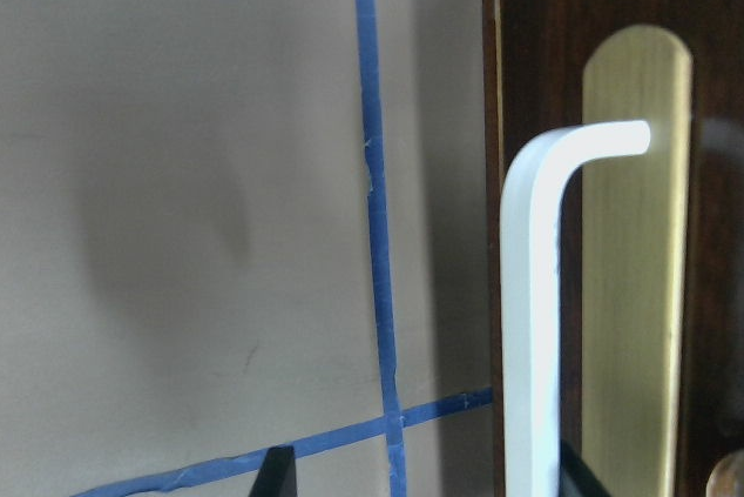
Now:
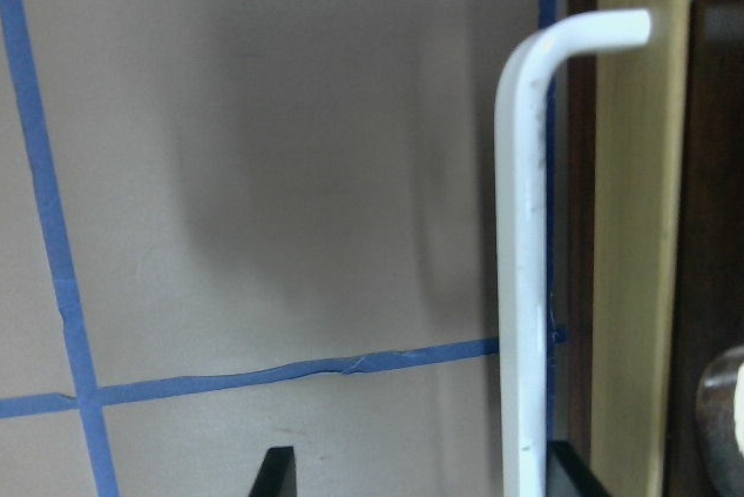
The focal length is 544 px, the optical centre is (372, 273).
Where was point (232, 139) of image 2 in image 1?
[6, 234]
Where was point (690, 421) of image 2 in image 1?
moved
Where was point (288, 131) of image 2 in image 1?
[77, 222]
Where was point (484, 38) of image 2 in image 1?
[302, 119]
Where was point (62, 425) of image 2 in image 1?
out of view
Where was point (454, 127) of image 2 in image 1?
[277, 212]
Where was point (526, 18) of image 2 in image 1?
[346, 99]
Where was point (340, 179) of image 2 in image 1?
[147, 273]
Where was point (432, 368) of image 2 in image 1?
hidden
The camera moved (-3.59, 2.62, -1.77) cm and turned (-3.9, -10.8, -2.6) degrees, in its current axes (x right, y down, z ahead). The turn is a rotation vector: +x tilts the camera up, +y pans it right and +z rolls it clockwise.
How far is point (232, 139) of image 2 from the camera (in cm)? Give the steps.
Same point in image 1: (6, 234)
Lens distortion: small
Without the rotation = (6, 234) rotated by (3.9, 10.8, 2.6) degrees = (140, 189)
Parallax in x = 140 - 232 = -92 px
Pixels from centre = 140 - 372 = -232 px
Depth = (focal length * move right - pixels from centre * move ahead) / parallax = (544 * (-3.59) - (-232) * (-1.77)) / (-92) = (-1952.96 - 410.64) / (-92) = -2363.6 / (-92) = 25.7 cm
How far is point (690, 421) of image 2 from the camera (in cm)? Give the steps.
Same point in image 1: it moved, so can't triangulate
Depth ≈ 13.0 cm
